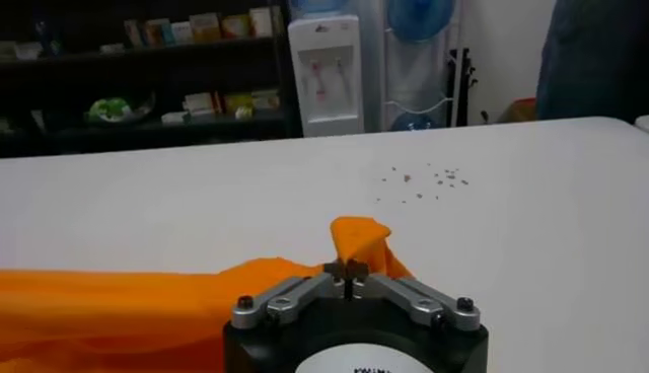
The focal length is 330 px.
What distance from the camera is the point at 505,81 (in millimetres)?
1776

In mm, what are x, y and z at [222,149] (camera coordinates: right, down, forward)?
(-184, -67, 578)

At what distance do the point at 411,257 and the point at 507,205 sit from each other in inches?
5.40

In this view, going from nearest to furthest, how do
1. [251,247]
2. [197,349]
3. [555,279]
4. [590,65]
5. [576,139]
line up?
[197,349] → [555,279] → [251,247] → [576,139] → [590,65]

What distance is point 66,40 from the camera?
1.80 meters

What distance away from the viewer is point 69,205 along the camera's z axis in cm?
47.3

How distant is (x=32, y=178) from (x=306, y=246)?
0.54 meters

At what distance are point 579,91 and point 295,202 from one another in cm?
69.8

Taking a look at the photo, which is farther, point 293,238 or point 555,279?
point 293,238

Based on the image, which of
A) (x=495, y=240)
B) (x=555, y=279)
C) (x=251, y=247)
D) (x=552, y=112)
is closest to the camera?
(x=555, y=279)

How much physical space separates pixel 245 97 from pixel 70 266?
157.1 cm

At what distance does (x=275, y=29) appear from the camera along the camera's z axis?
1.46 meters

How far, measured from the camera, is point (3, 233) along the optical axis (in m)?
0.43

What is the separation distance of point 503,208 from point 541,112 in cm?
61.7

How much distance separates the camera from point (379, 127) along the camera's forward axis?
192.4 centimetres

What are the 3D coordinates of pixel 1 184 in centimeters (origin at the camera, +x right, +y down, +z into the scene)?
(-55.1, -0.5, 55.6)

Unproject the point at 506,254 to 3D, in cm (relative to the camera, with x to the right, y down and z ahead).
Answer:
(16.3, 6.1, 30.2)

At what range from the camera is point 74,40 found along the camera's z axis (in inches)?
71.15

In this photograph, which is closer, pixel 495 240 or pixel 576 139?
pixel 495 240

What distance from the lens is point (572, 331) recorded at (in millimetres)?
234

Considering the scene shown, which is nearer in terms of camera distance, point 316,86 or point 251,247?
point 251,247

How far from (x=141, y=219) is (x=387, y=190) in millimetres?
315

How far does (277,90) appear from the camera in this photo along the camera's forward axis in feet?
5.84
